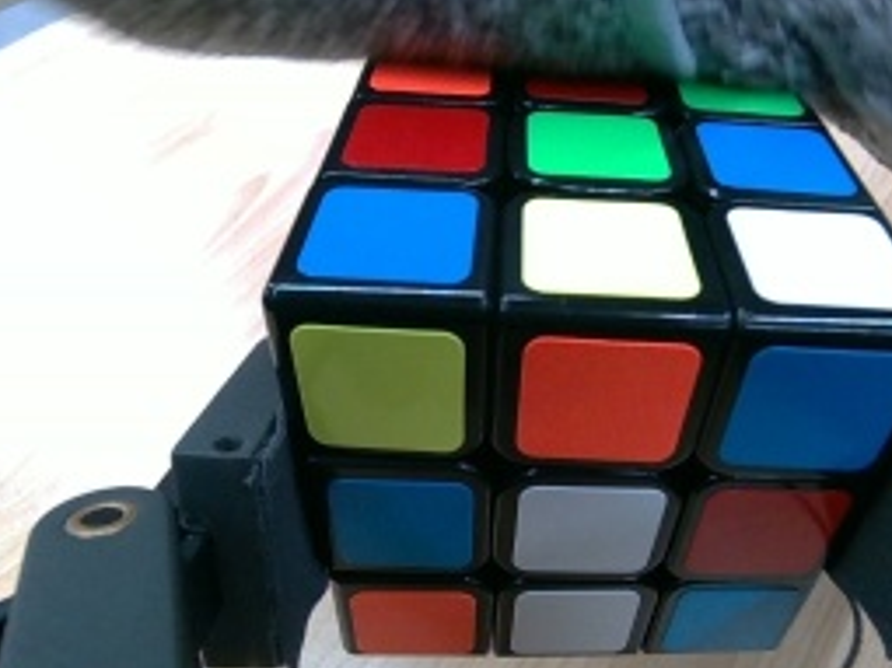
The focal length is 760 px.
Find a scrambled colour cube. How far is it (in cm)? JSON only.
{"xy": [603, 351], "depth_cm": 7.0}
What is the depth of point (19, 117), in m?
0.371
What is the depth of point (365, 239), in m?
0.073
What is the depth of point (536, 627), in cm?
9.9
